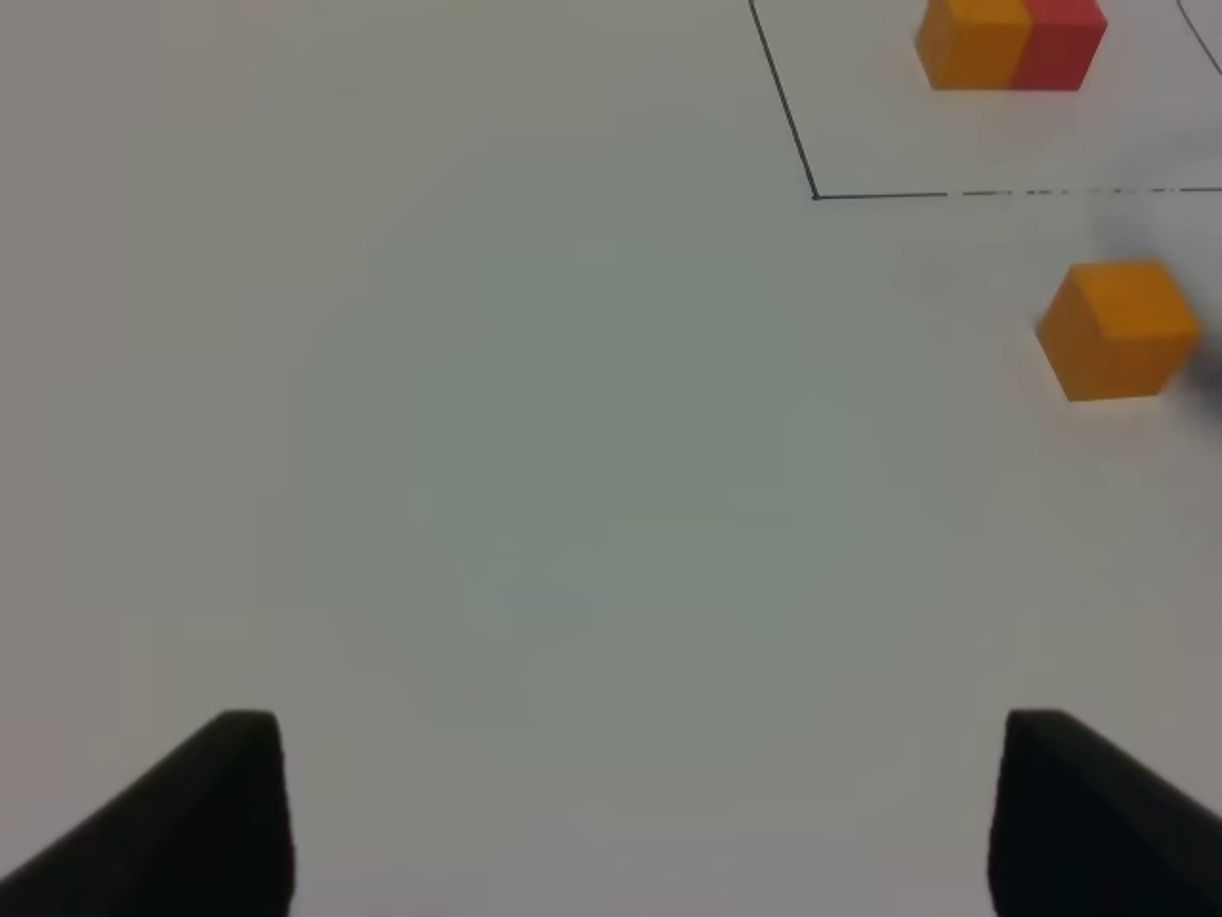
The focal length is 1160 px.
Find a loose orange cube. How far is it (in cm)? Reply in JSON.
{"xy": [1121, 333], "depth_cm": 36.9}
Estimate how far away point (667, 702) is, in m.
0.305
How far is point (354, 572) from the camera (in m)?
0.328
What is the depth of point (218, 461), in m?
0.353
